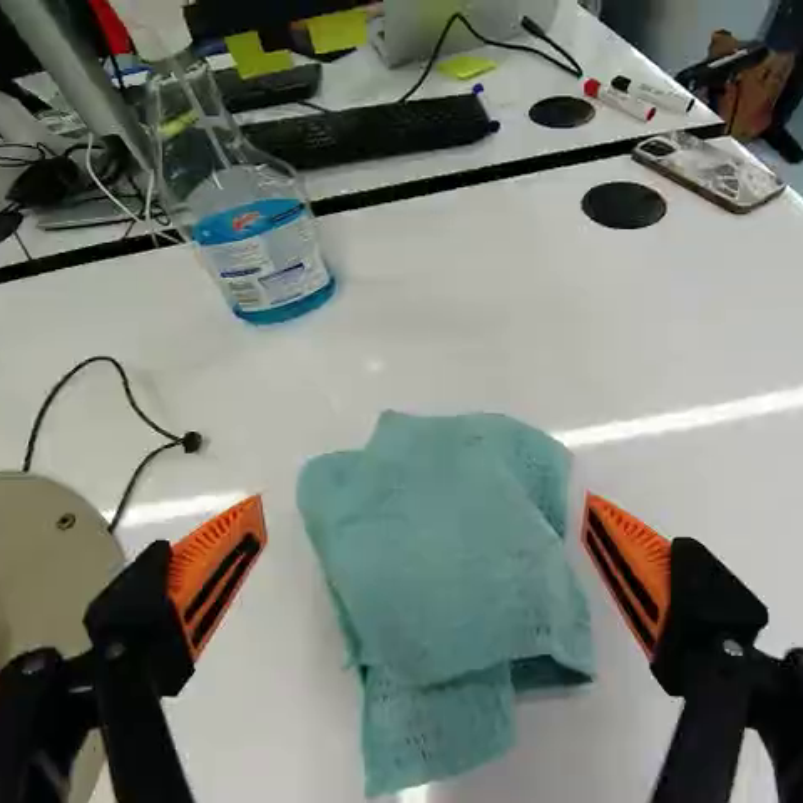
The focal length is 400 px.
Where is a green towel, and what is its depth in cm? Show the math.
Position in the image: (447, 551)
Endpoints: (418, 414), (499, 755)
Size in the image = √((499 − 418)² + (755 − 414)²) = 350 px
True size ≈ 19.9 cm
Distance from the camera = focal length × true size ÷ size in the image = 400 × 19.9 ÷ 350 = 22.7 cm
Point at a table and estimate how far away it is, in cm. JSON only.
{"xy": [740, 551], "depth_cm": 26.1}
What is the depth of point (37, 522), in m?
0.31
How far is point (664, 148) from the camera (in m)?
0.49
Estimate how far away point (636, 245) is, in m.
0.42
